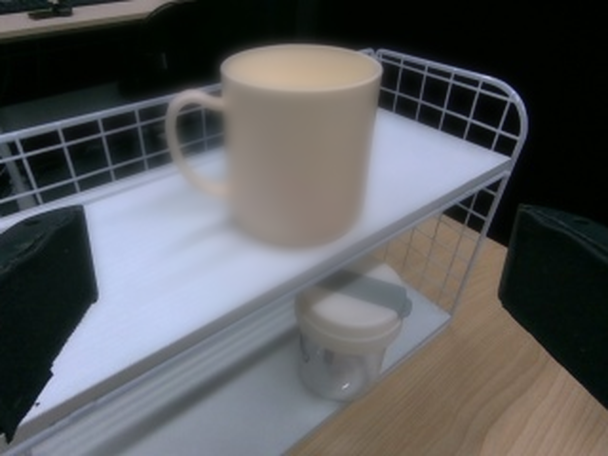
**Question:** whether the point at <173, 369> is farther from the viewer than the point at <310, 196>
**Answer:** Yes

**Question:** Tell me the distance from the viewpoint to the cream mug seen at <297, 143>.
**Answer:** About 0.195m

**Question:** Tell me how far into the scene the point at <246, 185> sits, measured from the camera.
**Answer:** About 0.220m

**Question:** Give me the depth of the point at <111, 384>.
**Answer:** About 0.166m

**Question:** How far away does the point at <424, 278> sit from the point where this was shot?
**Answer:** About 0.510m

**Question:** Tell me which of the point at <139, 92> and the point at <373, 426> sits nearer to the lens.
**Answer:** The point at <373, 426>

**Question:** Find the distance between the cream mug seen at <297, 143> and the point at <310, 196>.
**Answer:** About 0.030m

